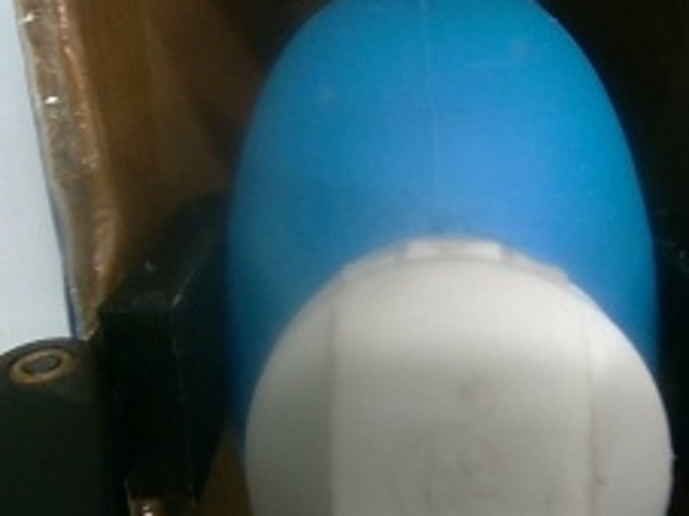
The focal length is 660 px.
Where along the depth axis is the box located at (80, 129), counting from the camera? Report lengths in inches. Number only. 3
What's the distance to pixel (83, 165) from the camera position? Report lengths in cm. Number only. 9
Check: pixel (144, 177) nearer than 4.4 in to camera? yes
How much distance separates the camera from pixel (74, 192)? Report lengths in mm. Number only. 86
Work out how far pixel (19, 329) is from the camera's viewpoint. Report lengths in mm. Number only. 259
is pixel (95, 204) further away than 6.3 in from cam no
